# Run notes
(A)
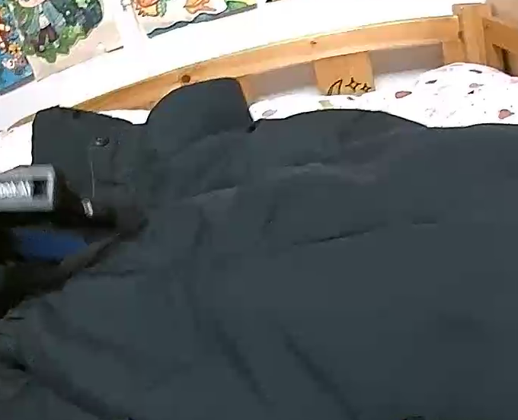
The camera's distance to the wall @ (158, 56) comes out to 1039 mm.
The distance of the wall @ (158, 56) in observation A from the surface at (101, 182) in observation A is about 702 mm.
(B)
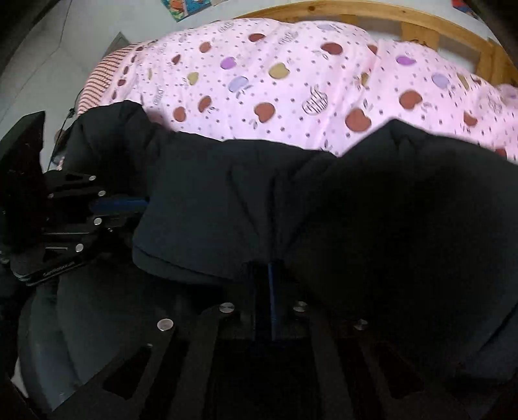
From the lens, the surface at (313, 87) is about 135 mm away.
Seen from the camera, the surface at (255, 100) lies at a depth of 159 mm.
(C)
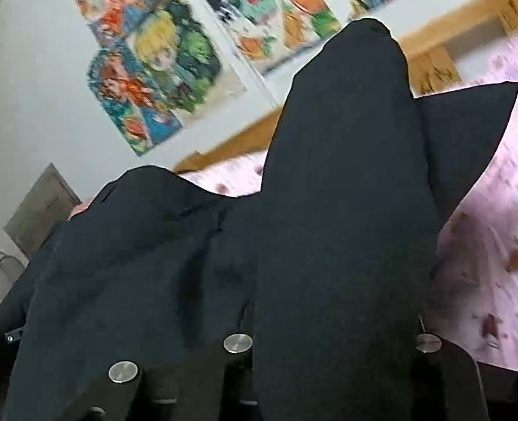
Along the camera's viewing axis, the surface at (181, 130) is 1177 mm out.
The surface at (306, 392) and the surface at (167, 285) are 116 mm apart.
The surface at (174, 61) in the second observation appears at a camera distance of 187 mm.
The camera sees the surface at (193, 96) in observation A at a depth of 439 mm.
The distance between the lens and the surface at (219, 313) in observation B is 81 mm.
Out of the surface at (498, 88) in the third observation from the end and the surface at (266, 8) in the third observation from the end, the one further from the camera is the surface at (266, 8) in the third observation from the end.
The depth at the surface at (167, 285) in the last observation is 170 mm.
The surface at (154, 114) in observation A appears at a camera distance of 443 mm.
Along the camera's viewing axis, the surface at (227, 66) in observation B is 169 mm out.
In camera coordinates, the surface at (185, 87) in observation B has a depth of 189 mm.
